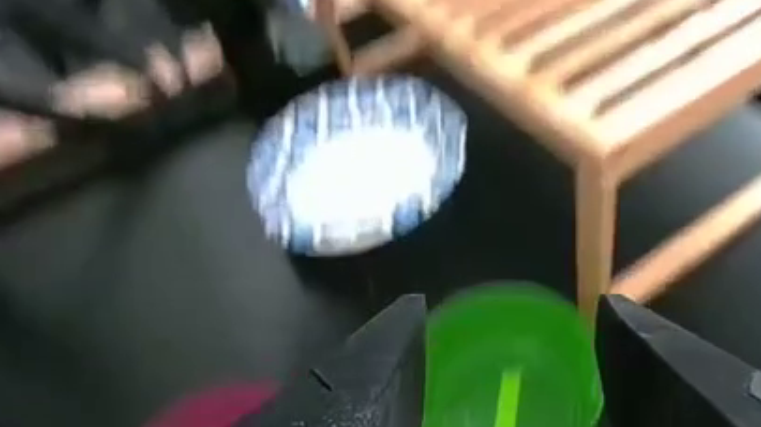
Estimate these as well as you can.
As the gripper's camera sees it, which way, up or down, to aim at the green bowl at column 508, row 381?
(A) down (B) up

A

Along the approach direction, how far must the gripper still advance to reach the green bowl at column 508, row 381?
(A) 0.24 m (B) 0.34 m (C) 0.16 m

A

